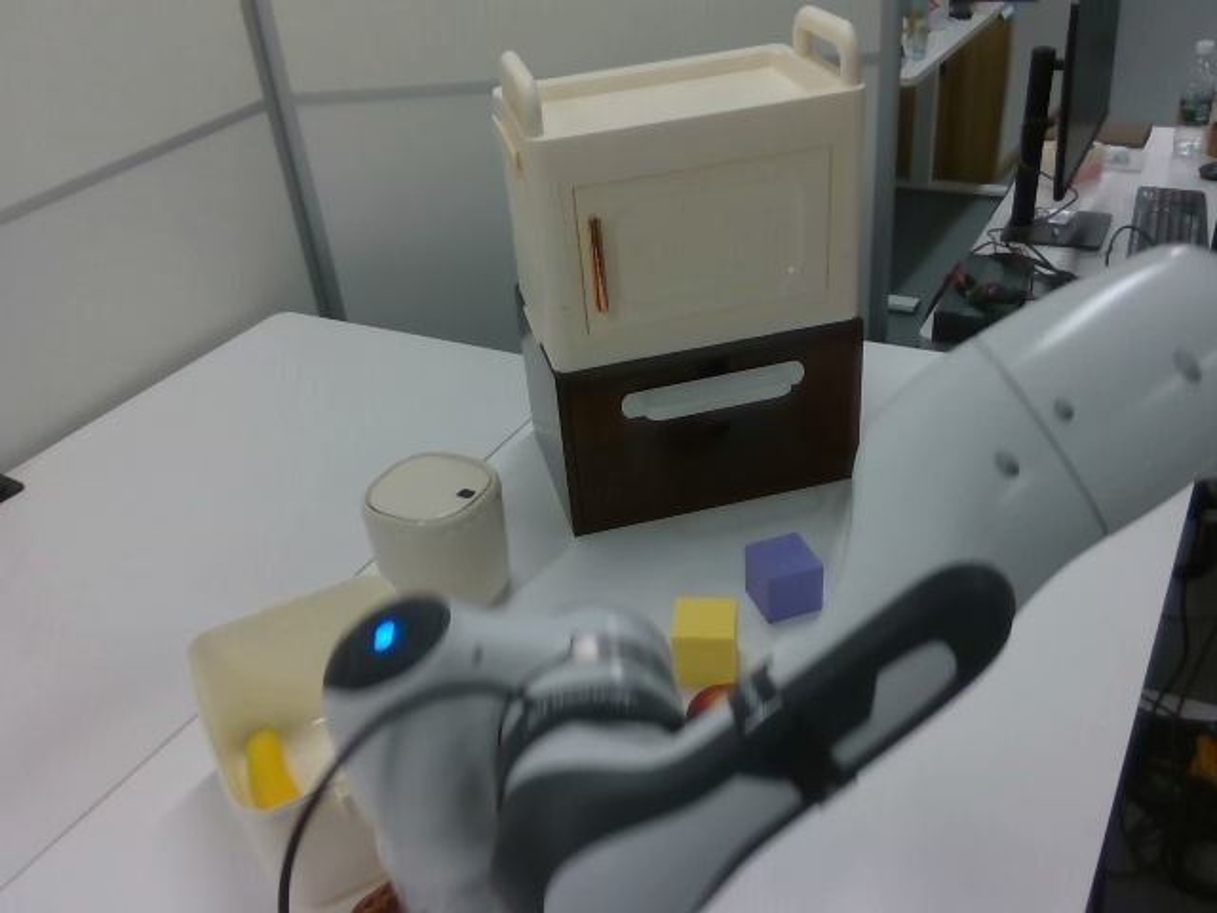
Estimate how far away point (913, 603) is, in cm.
47.9
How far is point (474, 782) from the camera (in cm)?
57.4
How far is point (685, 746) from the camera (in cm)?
49.6
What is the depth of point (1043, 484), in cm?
49.6
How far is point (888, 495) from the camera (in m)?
0.511
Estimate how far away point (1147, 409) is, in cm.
48.6
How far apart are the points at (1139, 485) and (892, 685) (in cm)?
13.9
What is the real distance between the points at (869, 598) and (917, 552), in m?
0.028
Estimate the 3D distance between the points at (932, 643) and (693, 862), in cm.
13.8
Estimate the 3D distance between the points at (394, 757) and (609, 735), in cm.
10.9
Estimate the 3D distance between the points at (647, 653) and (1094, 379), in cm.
24.7
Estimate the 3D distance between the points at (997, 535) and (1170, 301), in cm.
12.3
